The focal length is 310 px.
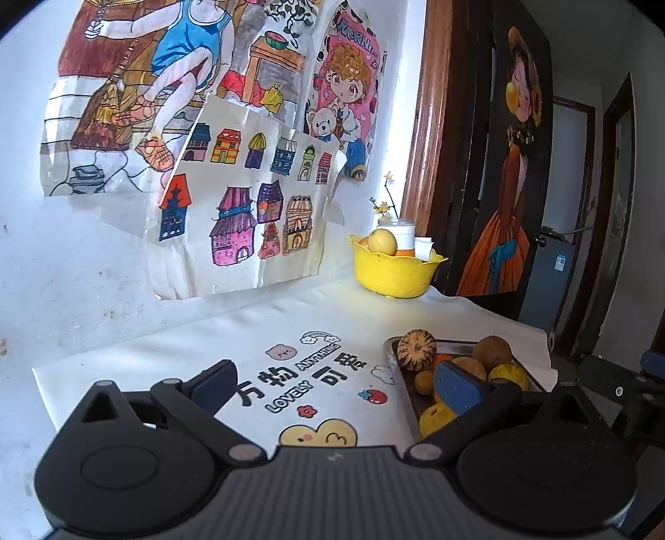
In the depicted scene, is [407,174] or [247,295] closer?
[247,295]

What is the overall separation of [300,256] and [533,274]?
62.10 inches

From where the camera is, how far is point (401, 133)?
0.686m

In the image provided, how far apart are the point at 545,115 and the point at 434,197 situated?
1075 millimetres

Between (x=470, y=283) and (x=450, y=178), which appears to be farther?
(x=470, y=283)

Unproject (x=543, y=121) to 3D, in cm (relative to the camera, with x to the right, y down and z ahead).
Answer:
(100.9, -81.1, 107.4)

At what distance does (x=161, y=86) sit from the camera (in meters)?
0.245

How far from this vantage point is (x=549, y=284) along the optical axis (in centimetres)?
158.1

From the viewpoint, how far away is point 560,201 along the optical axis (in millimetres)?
1822

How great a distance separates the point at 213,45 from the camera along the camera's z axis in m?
0.269

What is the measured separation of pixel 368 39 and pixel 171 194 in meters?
0.544

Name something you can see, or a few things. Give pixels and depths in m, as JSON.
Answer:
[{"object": "yellow bowl", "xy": [392, 272], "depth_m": 0.585}, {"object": "white printed cloth", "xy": [291, 332], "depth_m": 0.421}, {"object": "striped melon", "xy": [417, 349], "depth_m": 0.354}, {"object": "brown round fruit", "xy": [491, 352], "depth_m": 0.357}, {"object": "pale yellow fruit", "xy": [382, 241], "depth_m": 0.563}, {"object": "metal tray", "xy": [390, 347], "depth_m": 0.400}]

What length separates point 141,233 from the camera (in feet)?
0.976

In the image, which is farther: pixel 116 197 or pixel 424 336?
pixel 424 336

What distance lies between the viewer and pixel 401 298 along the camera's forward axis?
0.633 m

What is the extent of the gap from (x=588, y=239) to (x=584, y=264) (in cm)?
19.8

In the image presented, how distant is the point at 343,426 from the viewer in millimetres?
258

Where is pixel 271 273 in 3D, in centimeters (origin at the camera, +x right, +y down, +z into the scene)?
(-10.4, -2.3, 49.0)
